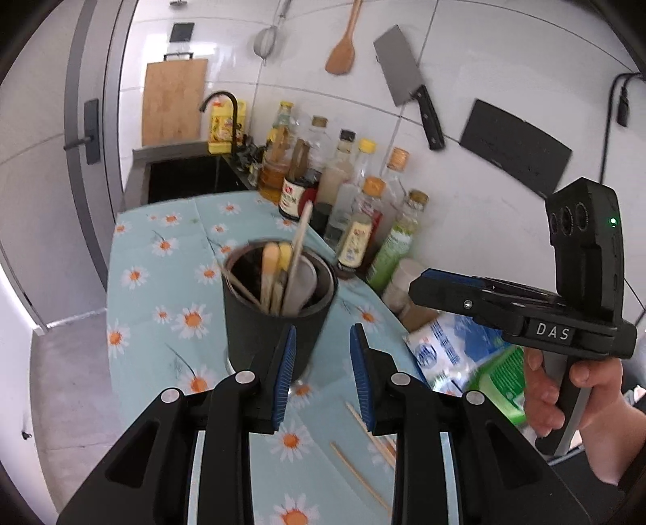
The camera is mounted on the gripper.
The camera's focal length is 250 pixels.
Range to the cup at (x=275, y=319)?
7.3 in.
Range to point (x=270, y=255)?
9.9 in.
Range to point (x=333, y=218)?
20.7 in.
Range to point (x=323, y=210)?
21.6 in.
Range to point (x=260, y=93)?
32.4 in.
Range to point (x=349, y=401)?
11.8 in.
